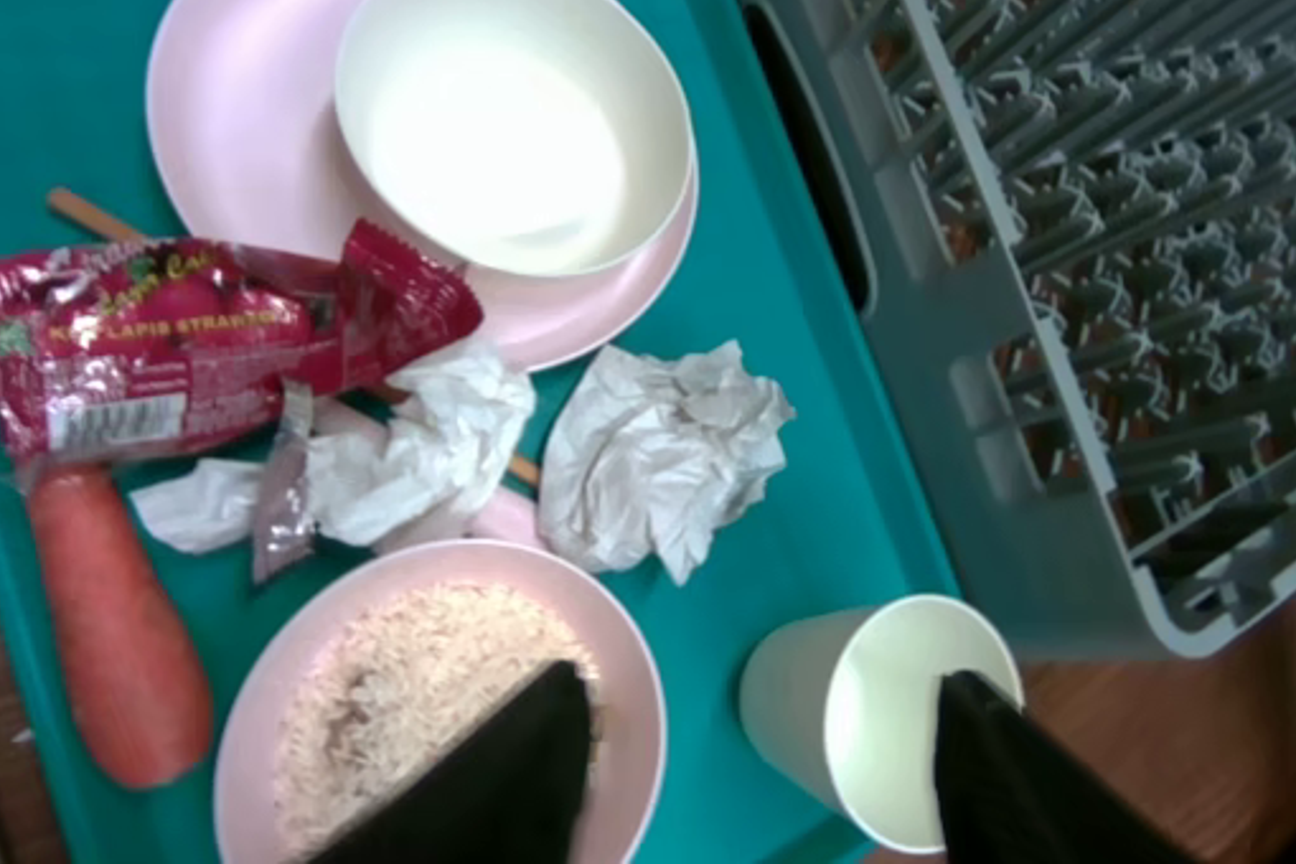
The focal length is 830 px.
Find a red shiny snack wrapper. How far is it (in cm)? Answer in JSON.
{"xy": [148, 334], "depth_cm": 24.2}
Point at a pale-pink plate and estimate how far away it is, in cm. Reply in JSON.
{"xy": [268, 189], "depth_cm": 27.8}
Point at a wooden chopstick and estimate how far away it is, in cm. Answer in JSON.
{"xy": [64, 202], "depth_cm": 25.2}
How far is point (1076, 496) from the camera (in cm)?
30.2
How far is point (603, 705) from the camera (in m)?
0.282
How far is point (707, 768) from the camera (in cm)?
30.9
